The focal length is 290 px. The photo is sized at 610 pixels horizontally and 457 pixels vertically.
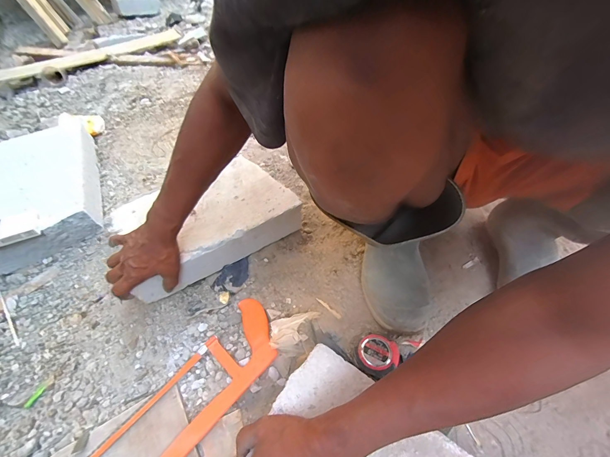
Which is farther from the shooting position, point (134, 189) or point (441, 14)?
point (134, 189)

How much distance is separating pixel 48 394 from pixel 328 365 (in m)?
0.44

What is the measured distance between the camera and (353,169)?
6.12 inches

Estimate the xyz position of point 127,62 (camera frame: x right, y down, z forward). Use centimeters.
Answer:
(-68.5, -64.2, 113.8)

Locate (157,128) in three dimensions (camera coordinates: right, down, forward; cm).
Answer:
(-42.7, -29.0, 85.4)

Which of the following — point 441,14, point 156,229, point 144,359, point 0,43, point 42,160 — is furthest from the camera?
point 0,43

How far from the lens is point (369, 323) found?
1.594ft

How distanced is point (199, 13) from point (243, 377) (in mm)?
1668

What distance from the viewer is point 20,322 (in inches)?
20.70

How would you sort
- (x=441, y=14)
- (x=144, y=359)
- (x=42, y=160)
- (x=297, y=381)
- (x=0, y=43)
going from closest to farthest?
1. (x=441, y=14)
2. (x=297, y=381)
3. (x=144, y=359)
4. (x=42, y=160)
5. (x=0, y=43)

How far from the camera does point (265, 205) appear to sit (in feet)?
1.83

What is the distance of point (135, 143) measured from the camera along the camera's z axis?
81.7cm

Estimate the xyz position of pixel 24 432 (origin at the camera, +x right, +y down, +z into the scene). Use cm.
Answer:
(-40.4, 29.4, 42.3)

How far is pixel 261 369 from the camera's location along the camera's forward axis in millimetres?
453

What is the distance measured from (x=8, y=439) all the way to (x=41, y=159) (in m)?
0.58

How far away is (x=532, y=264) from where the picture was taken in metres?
0.46

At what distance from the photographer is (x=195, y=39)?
120.5cm

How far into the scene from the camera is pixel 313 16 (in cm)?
13.7

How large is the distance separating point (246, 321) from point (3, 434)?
1.220 ft

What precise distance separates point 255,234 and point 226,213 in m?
0.07

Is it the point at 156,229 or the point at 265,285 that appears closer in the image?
the point at 156,229

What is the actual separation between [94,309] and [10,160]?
438 mm

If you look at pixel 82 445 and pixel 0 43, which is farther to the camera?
pixel 0 43
